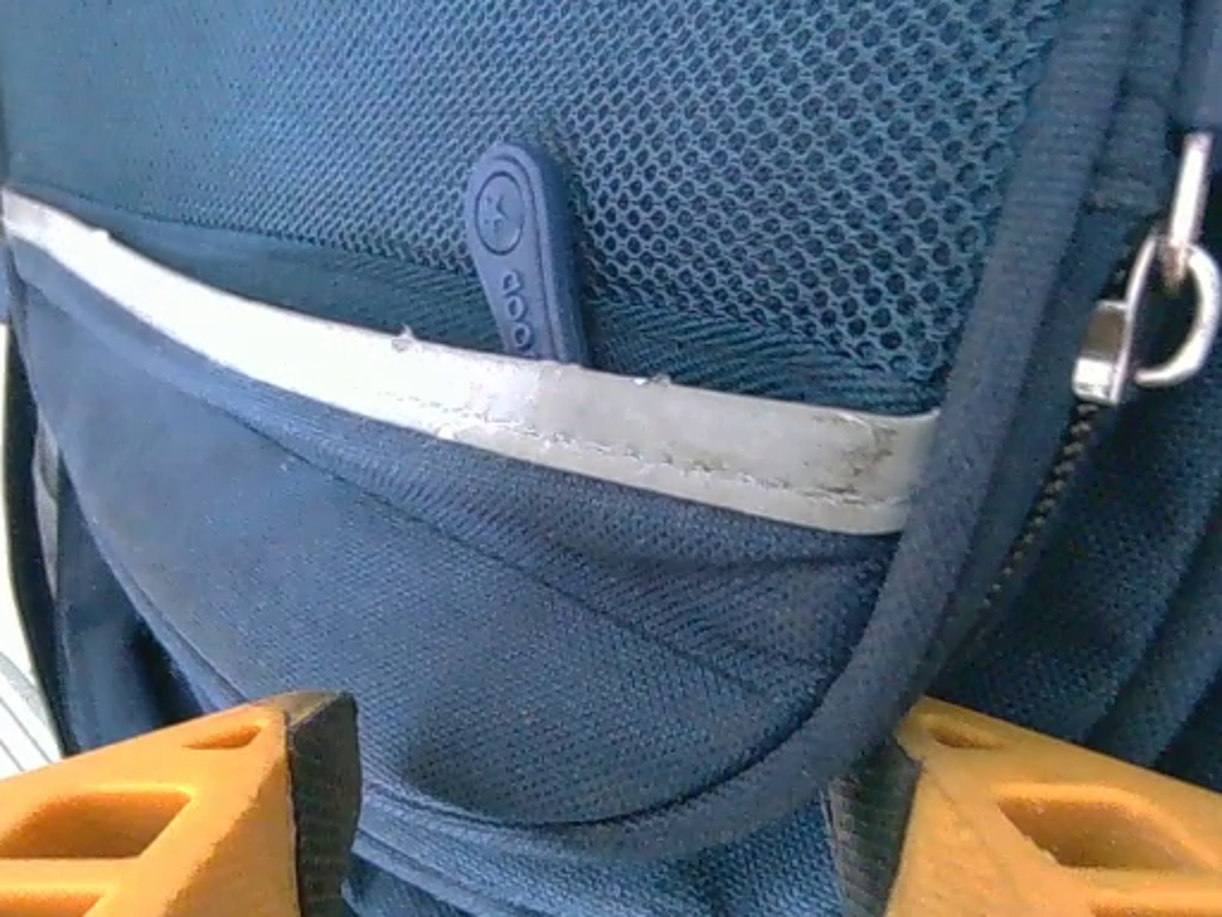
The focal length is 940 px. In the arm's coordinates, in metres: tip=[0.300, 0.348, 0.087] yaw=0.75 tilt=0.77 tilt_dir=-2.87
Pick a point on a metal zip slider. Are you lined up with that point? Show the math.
Metal zip slider: at (1108, 366)
Spot straight below the gripper: (593, 734)
Error right in the picture ~ 0.042 m
Error up in the picture ~ 0.040 m
Picture right, in the arm's axes = (cos(yaw), sin(yaw)) = (cos(0.75), sin(0.75)) = (0.732, 0.682)
Picture up, in the arm's axes = (-sin(yaw), cos(yaw)) = (-0.682, 0.732)
Move = error right * picture right + error up * picture up = 0.042 * (0.732, 0.682) + 0.040 * (-0.682, 0.732) = (0.003, 0.058) m
New position = tip + move = (0.300, 0.348) + (0.003, 0.058) = (0.303, 0.406) m
Distance to move = sqrt(0.003**2 + 0.058**2) = 0.058 m
Lined up (within 0.02 m)? 0.058 >= 0.02, so no
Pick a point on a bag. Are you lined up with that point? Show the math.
Bag: at (557, 263)
Spot straight below the gripper: (593, 734)
Error right in the picture ~ -0.002 m
Error up in the picture ~ 0.047 m
Picture right, in the arm's axes = (cos(yaw), sin(yaw)) = (cos(0.75), sin(0.75)) = (0.732, 0.682)
Picture up, in the arm's axes = (-sin(yaw), cos(yaw)) = (-0.682, 0.732)
Move = error right * picture right + error up * picture up = -0.002 * (0.732, 0.682) + 0.047 * (-0.682, 0.732) = (-0.034, 0.033) m
New position = tip + move = (0.300, 0.348) + (-0.034, 0.033) = (0.266, 0.381) m
Distance to move = sqrt((-0.034)**2 + 0.033**2) = 0.047 m
Lined up (within 0.02 m)? 0.047 >= 0.02, so no
